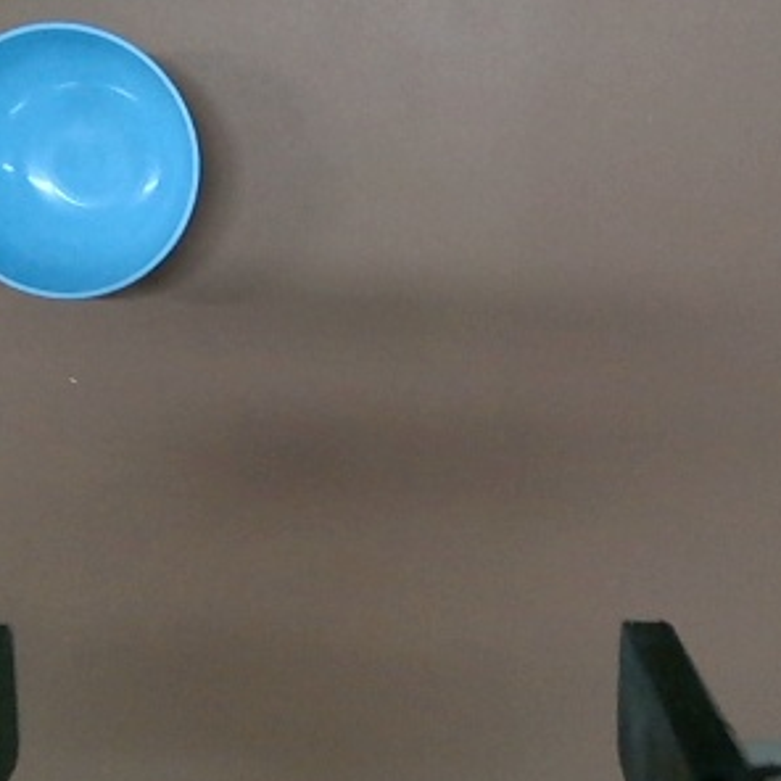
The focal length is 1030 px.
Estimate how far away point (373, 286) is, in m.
0.557
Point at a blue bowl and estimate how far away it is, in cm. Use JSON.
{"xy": [64, 159], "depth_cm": 53.7}
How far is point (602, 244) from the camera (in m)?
0.552
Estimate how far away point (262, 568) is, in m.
0.579
